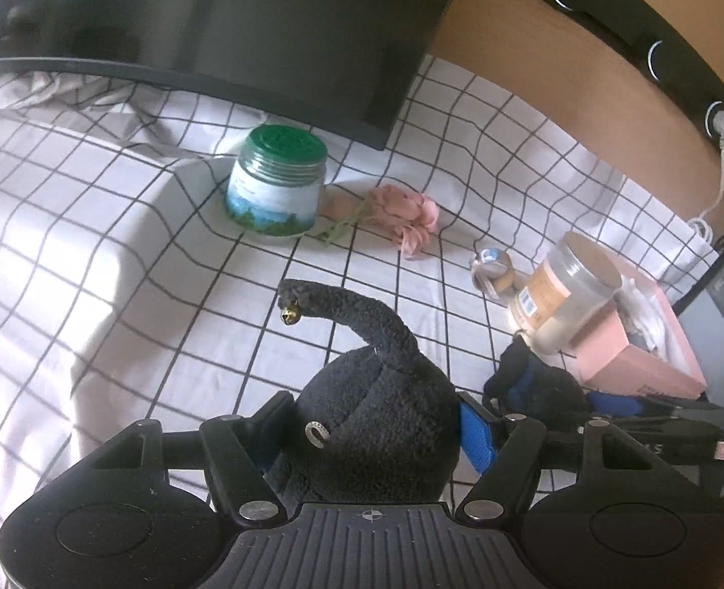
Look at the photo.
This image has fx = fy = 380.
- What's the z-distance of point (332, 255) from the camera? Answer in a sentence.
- It's 33.3cm away.
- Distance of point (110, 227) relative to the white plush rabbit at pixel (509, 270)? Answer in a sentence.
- This image doesn't seem to have a white plush rabbit in it.
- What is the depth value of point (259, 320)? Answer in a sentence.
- I'd estimate 25.7cm.
